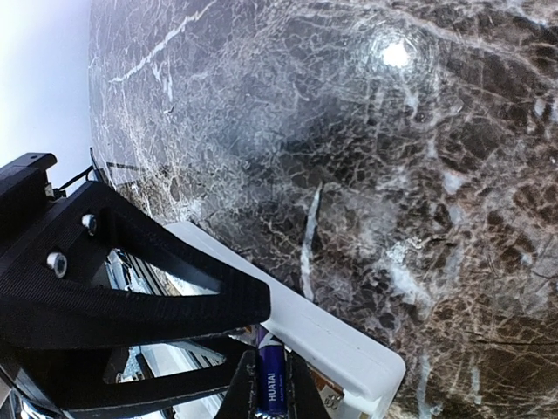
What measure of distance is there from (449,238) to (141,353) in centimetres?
84.1

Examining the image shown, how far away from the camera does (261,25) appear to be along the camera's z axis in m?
0.09

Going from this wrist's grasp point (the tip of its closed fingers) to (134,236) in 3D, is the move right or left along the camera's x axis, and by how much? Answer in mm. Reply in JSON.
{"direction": "left", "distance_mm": 47}

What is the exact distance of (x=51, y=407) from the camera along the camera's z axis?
0.07 m

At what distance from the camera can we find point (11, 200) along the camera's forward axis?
75mm

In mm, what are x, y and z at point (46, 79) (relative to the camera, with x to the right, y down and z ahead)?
(-461, -268, 454)

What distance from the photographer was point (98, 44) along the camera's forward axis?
35.7 centimetres

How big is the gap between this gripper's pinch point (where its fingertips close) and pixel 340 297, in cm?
3.2

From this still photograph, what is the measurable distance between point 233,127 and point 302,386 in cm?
9.9

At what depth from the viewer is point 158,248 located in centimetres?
9.3

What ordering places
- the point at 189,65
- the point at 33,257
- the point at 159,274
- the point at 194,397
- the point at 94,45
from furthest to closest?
the point at 94,45 → the point at 159,274 → the point at 189,65 → the point at 194,397 → the point at 33,257

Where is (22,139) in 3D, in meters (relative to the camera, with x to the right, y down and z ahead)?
(-0.538, -0.154, 0.478)

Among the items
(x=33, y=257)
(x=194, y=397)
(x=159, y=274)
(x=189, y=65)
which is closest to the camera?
(x=33, y=257)

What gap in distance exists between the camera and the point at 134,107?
0.766ft

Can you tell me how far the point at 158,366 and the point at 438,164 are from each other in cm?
60.9

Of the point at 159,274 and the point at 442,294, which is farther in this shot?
the point at 159,274

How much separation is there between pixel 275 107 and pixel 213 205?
69 mm

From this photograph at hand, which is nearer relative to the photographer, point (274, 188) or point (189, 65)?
point (274, 188)

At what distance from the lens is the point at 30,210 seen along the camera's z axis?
0.09 m

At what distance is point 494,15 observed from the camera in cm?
4.0

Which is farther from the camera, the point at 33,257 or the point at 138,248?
the point at 138,248

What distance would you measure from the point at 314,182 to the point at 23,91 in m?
0.67

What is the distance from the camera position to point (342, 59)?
0.07 m

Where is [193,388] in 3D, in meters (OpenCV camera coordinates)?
(-0.028, 0.065, 0.093)

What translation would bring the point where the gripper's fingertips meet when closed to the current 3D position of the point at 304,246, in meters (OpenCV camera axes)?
(0.011, -0.039, 0.010)

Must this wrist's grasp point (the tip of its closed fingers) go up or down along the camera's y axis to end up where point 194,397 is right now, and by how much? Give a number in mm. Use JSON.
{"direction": "down", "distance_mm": 17}

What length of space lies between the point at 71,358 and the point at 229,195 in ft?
0.33
